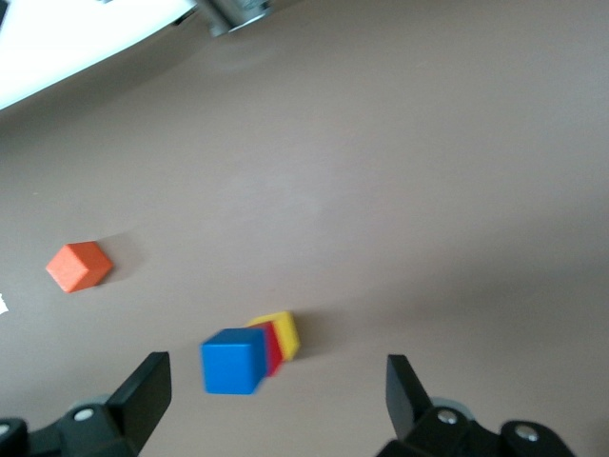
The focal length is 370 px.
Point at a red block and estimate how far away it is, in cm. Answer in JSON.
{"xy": [271, 343], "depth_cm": 40.1}
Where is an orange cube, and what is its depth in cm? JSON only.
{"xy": [81, 264], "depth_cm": 49.0}
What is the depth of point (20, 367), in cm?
58.3
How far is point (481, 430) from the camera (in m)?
0.106
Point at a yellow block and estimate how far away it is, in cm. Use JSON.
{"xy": [282, 319], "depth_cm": 45.3}
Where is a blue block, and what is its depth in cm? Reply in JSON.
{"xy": [233, 356], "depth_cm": 34.7}
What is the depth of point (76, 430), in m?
0.099
